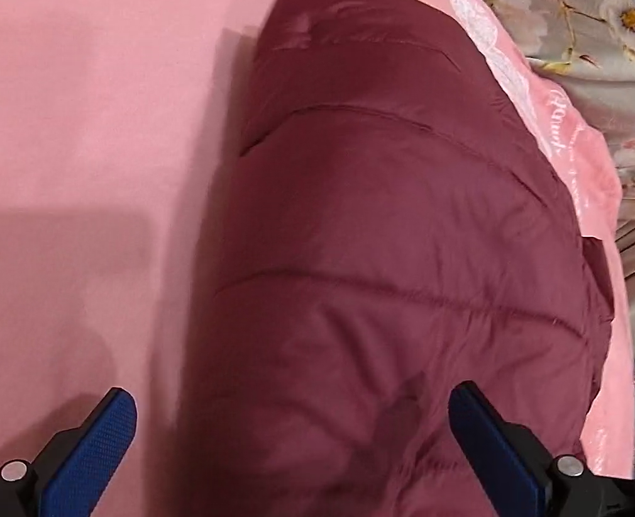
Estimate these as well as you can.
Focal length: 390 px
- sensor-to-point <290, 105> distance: 14.4 cm.
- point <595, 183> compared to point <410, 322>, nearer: Point <410, 322>.
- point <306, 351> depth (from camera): 10.8 cm.
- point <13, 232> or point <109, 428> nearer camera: Point <109, 428>.
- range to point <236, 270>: 12.6 cm.
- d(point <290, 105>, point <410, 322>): 9.3 cm.
